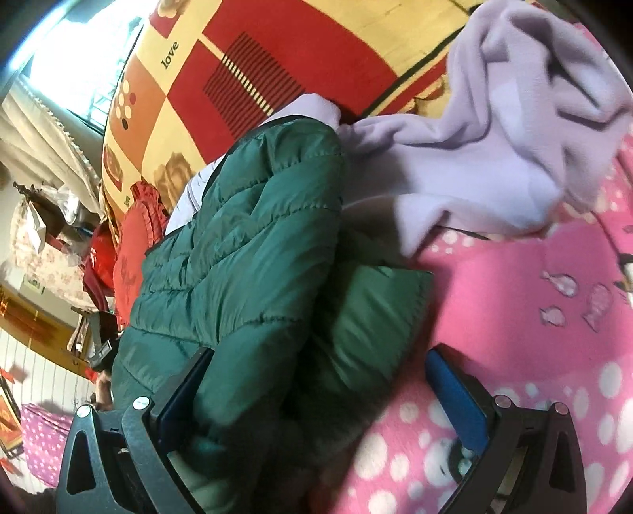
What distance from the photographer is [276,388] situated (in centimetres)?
8.2

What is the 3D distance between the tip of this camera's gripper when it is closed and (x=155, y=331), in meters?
0.169

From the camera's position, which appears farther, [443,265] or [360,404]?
[443,265]

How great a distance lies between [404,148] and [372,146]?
2.9 centimetres

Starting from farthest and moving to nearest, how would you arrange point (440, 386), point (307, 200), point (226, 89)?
point (226, 89) → point (307, 200) → point (440, 386)

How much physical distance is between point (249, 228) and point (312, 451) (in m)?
0.111

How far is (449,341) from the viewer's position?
0.095 metres

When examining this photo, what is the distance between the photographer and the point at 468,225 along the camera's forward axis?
11.6cm

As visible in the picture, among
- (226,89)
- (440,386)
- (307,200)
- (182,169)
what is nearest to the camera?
(440,386)

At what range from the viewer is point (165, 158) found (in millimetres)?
357

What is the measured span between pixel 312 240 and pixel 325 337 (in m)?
0.040

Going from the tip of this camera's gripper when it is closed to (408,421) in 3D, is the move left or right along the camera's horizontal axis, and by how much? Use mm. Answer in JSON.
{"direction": "right", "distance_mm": 38}

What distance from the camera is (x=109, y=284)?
705 mm

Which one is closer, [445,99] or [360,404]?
[360,404]

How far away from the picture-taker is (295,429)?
0.087 metres

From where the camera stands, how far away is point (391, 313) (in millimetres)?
95

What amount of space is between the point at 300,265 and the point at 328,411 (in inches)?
2.37

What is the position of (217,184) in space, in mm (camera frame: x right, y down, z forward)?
(-74, -69, 158)

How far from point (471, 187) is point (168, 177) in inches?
19.29

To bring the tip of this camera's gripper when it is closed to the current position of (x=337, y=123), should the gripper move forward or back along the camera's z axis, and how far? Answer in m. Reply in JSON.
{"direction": "forward", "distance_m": 0.048}

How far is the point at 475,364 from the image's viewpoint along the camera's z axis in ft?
0.269

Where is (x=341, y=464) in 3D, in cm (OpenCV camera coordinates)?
(1.1, 9.0, 9.3)

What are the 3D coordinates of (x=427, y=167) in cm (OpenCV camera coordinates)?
(8.6, -8.8, 16.4)

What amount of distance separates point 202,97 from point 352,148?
0.251 metres

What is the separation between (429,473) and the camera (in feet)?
0.218

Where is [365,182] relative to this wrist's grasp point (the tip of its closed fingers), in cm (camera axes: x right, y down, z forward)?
(4.0, -12.1, 6.8)

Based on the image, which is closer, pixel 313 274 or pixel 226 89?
pixel 313 274
